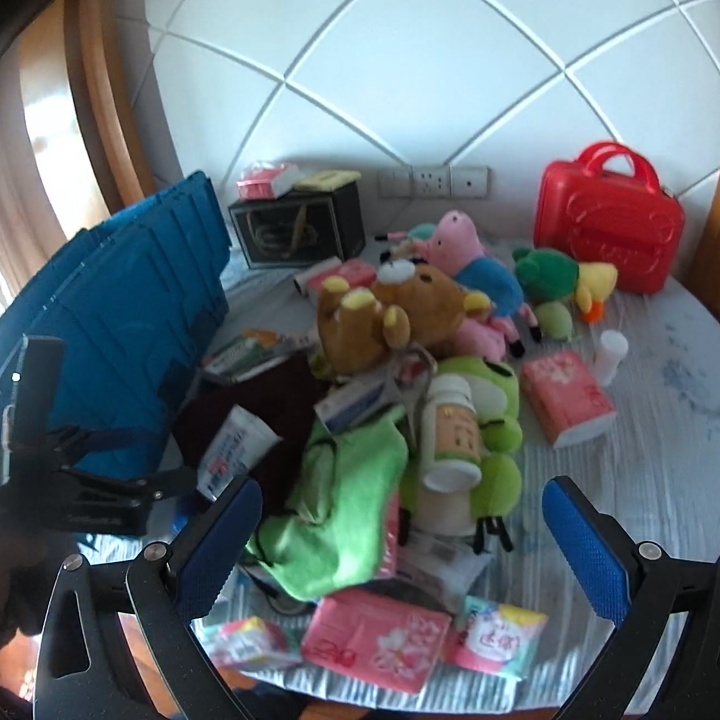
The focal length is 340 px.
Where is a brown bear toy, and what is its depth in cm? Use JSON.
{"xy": [403, 315], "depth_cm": 31.3}
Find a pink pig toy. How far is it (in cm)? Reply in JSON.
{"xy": [464, 243], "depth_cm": 46.7}
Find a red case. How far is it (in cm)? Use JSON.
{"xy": [611, 221], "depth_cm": 47.9}
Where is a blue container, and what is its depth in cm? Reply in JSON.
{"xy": [111, 344], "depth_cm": 28.5}
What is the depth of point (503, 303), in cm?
46.3
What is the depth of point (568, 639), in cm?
24.5
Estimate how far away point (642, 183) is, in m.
0.438
